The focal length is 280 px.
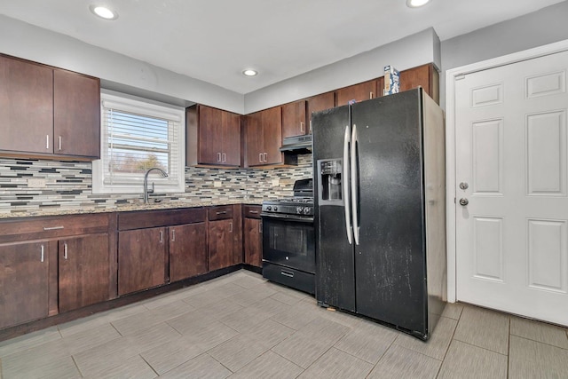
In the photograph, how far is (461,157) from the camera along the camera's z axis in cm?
252

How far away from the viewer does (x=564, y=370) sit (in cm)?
161

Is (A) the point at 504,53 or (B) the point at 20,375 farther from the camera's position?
(A) the point at 504,53

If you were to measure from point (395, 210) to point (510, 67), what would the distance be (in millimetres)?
1576

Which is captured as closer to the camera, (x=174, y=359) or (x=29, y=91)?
(x=174, y=359)

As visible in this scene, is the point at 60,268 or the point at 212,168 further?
the point at 212,168

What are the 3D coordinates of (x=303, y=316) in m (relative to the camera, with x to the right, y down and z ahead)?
(0.17, 1.08, 2.35)

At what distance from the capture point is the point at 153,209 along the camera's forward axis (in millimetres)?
2785

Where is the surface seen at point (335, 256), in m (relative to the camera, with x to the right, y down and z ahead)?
(0.45, 0.57, 2.40)

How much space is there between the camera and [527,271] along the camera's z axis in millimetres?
2230

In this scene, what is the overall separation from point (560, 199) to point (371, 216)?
141 cm

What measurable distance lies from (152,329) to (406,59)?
10.4 feet

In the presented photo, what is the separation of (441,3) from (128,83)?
2.95 metres

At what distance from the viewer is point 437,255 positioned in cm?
224

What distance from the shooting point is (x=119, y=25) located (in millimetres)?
2350

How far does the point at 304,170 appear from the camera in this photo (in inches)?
148

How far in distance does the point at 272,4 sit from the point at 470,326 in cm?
289

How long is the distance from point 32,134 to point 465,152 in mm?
3749

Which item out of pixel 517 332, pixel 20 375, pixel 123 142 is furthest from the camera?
pixel 123 142

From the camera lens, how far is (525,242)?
7.34ft

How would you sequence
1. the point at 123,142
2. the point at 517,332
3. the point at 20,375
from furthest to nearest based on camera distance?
the point at 123,142
the point at 517,332
the point at 20,375

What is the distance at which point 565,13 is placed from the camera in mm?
2082

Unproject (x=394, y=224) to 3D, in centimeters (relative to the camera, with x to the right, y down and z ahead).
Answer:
(82, 26, 207)
